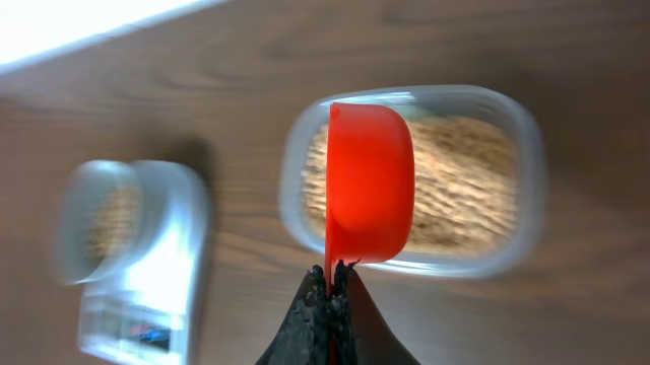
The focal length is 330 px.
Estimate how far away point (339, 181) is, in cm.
10.5
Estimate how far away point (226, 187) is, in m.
0.367
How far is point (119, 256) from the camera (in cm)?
29.5
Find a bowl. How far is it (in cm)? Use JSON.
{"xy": [459, 100], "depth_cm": 21.3}
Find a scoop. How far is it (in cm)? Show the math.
Pixel: (371, 165)
Edges: (369, 262), (371, 105)
Apparent size = √((371 − 369)² + (262 − 105)²) = 157 px
Actual size ≈ 5.5 cm
Distance = focal length × actual size / apparent size = 330 × 5.5 / 157 = 11.6 cm
